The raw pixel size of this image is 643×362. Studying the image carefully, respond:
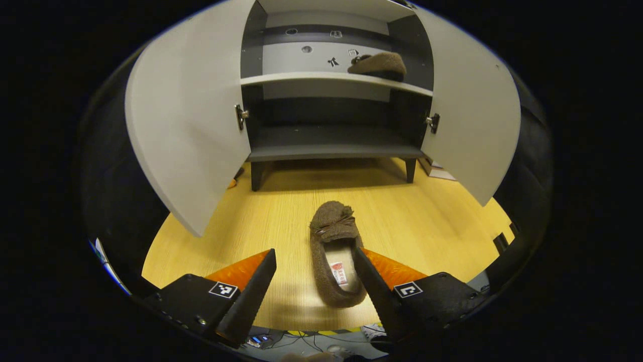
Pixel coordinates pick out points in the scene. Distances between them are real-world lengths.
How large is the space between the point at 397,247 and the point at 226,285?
11.18 inches

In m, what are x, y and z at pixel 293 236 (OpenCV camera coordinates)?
(-0.048, 0.104, 0.261)

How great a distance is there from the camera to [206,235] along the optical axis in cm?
24.6

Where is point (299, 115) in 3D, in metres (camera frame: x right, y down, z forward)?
(-0.071, -0.252, 0.480)

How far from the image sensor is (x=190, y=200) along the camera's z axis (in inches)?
4.98

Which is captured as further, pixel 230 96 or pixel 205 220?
pixel 230 96

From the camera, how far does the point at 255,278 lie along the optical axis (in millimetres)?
86

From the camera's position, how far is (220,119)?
0.579 ft

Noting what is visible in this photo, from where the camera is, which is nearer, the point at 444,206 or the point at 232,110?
the point at 232,110

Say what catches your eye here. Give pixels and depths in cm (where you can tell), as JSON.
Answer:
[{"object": "white shelf", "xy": [302, 78], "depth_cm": 23.7}, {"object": "wooden floor", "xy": [426, 221], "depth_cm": 29.6}, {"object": "brown slipper", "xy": [336, 254]}, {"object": "shoe cabinet", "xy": [331, 130], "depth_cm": 43.8}]

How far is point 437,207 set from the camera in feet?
1.085

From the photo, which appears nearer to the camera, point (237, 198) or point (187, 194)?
point (187, 194)

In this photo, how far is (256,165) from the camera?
33.2 centimetres

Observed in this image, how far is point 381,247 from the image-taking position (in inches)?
10.09

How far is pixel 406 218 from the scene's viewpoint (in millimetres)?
309

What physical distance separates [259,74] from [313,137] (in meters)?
0.272

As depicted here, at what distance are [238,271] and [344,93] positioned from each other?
55.5 cm

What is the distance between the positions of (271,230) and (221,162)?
159 mm
